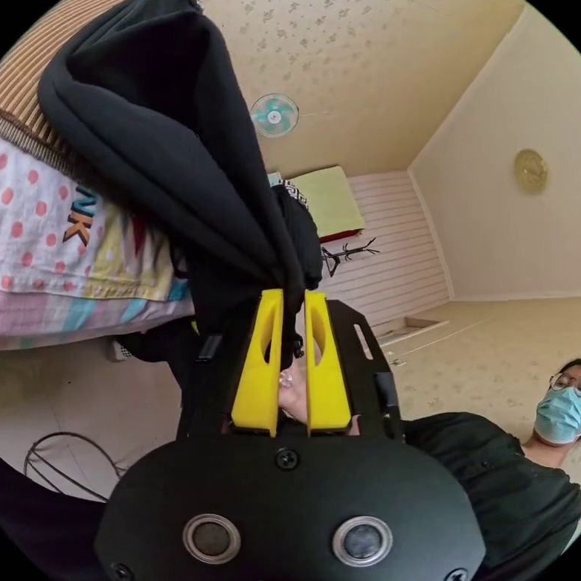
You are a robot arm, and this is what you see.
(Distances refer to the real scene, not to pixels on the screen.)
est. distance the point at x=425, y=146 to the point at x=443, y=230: 1.32 m
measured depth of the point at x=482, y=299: 2.15 m
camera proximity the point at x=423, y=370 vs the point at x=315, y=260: the point at x=315, y=260
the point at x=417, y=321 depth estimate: 2.43 m
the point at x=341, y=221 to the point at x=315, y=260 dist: 1.98 m
